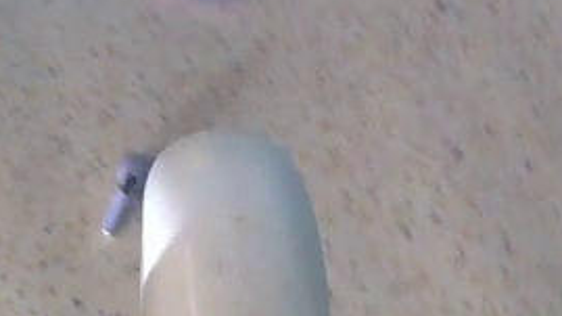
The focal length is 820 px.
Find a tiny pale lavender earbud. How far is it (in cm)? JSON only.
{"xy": [122, 197], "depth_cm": 31.0}
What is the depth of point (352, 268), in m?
0.29
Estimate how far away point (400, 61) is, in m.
0.34
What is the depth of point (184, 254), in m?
0.09
